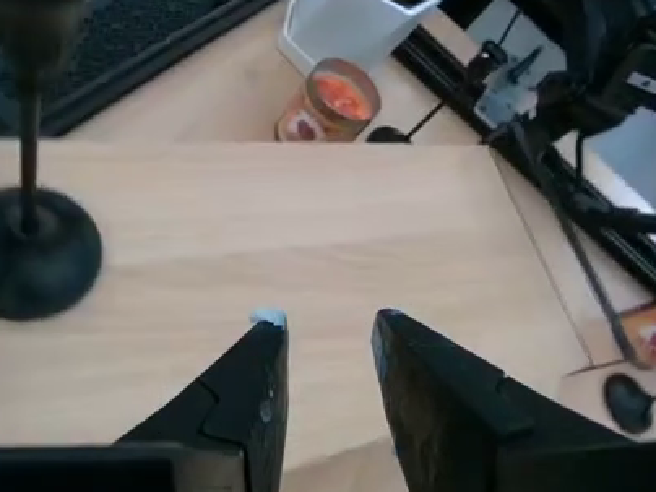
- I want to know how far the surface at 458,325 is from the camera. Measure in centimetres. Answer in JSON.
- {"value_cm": 36.3}
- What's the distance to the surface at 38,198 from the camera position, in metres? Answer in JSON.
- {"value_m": 0.240}
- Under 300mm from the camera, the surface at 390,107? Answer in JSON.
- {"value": false}
